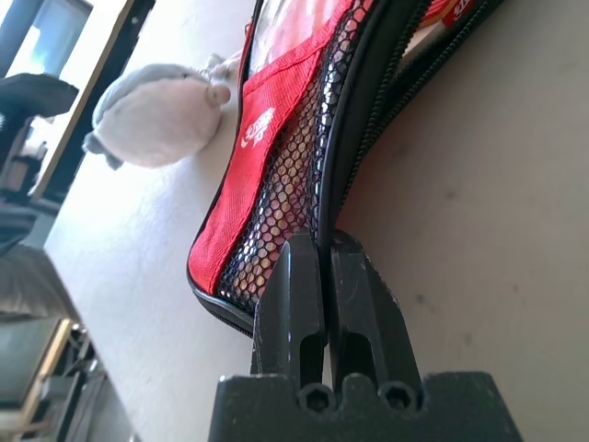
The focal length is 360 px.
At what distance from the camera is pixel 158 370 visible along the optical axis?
0.21m

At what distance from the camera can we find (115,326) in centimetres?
28.5

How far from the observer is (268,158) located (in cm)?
14.9

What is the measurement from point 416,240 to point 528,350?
0.145ft

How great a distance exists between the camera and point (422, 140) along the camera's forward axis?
0.435ft

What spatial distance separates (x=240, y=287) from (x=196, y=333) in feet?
0.26

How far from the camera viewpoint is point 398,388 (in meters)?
0.06

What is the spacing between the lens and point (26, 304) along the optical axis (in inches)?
32.35

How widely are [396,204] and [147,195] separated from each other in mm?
270

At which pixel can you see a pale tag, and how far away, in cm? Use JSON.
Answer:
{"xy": [258, 127], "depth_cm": 16.7}

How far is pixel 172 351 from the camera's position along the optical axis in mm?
210

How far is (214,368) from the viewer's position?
174mm

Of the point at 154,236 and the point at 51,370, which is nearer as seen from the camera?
the point at 154,236

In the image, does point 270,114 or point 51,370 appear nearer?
point 270,114

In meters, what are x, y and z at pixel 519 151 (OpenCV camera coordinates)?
(0.067, -0.020, 0.105)

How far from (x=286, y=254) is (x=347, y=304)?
0.084ft

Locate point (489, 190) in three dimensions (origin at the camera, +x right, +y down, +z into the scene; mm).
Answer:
(59, -9, 107)

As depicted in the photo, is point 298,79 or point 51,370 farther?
point 51,370
